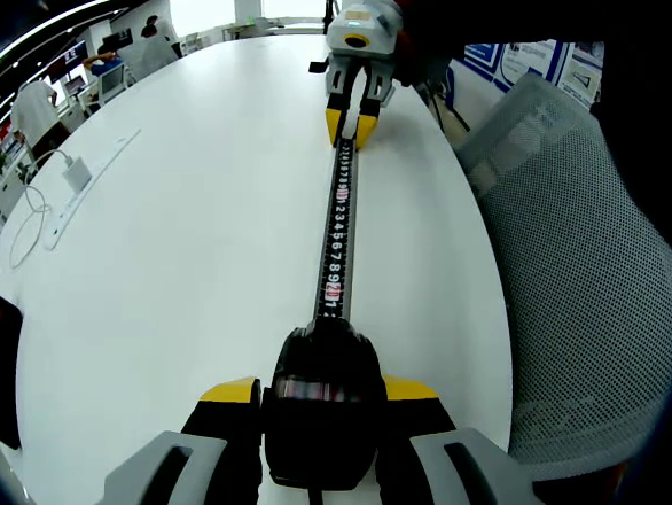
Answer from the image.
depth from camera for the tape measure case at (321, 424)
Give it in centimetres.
6.7 cm

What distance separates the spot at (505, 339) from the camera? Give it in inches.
6.9 in

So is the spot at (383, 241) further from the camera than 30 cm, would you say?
no

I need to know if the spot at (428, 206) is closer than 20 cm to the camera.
no

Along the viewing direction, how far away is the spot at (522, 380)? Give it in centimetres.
16.3 cm

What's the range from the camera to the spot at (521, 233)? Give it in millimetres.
227 mm

